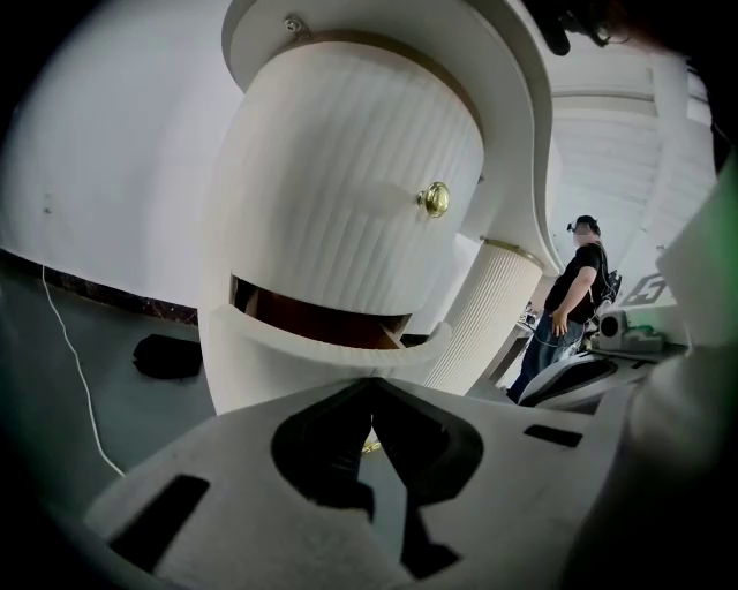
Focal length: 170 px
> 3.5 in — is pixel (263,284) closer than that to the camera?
no
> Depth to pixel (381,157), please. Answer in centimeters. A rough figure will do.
10 cm
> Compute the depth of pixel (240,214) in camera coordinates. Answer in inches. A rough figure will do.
4 in
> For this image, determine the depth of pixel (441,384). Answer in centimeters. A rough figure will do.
74 cm
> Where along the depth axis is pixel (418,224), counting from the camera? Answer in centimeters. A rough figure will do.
13 cm
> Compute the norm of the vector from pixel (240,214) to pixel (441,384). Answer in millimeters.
902 mm
